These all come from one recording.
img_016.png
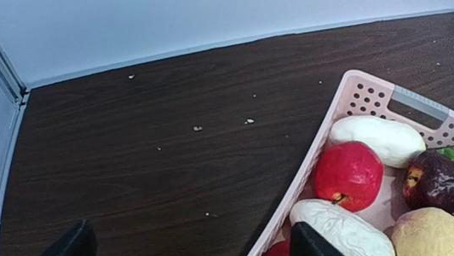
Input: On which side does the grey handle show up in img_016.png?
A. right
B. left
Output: A. right
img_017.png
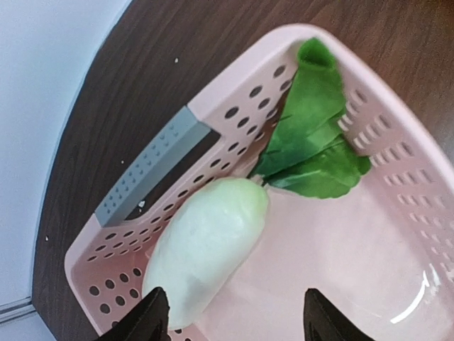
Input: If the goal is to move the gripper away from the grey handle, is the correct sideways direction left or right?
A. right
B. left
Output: A. right
